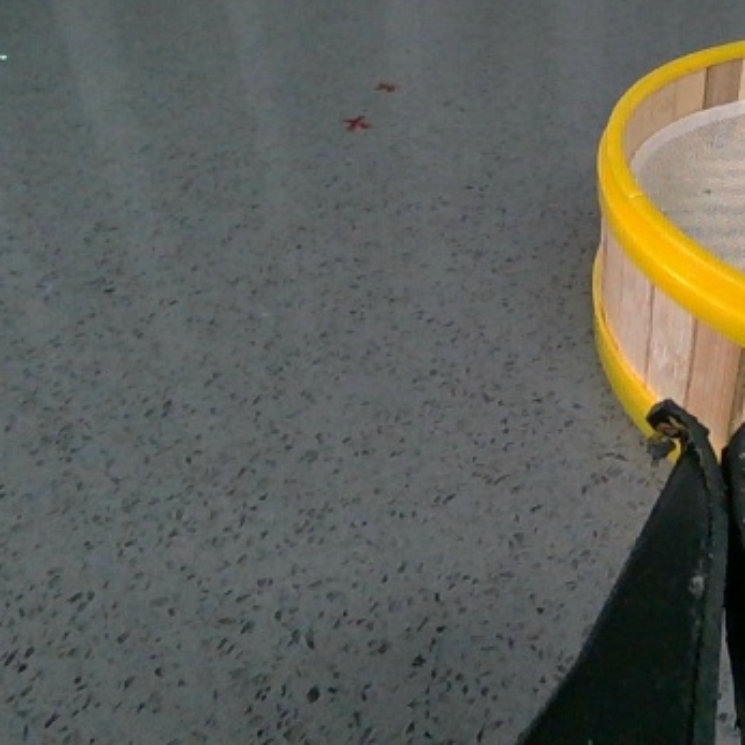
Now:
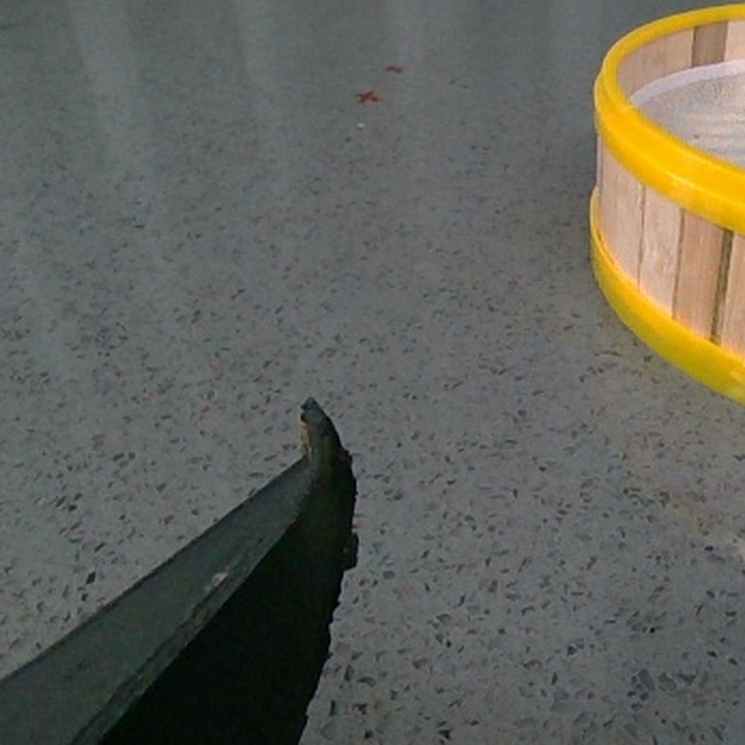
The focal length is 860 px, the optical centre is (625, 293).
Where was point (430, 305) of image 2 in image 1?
[420, 394]
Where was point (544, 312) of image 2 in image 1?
[543, 402]
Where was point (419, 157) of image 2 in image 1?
[411, 201]
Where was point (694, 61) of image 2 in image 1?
[706, 102]
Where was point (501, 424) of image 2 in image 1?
[495, 550]
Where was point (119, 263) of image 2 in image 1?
[85, 338]
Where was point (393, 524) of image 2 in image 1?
[376, 687]
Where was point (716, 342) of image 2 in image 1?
hidden
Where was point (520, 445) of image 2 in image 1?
[516, 579]
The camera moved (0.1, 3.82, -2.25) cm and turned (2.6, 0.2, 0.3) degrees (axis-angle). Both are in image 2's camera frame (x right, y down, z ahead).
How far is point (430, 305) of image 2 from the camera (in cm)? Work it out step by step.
Match in image 1: (420, 394)
Lens distortion: small
With the camera's turn undone = (420, 394) rotated by (-2.6, -0.2, -0.3) degrees = (416, 435)
Parallax in y = 435 - 305 = 130 px
Pixels from centre = 435 - 293 = 142 px
Depth = (focal length * move down - pixels from centre * move ahead) / parallax = (860 * 3.82 - 142 * (-2.25)) / 130 = (3285.2 - (-319.5)) / 130 = 3604.7 / 130 = 27.7 cm
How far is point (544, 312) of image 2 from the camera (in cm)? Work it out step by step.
Match in image 1: (543, 402)
Lens distortion: small
With the camera's turn undone = (543, 402) rotated by (-2.6, -0.2, -0.3) degrees = (540, 442)
Parallax in y = 442 - 312 = 130 px
Pixels from centre = 442 - 293 = 149 px
Depth = (focal length * move down - pixels from centre * move ahead) / parallax = (860 * 3.82 - 149 * (-2.25)) / 130 = (3285.2 - (-335.25)) / 130 = 3620.45 / 130 = 27.8 cm
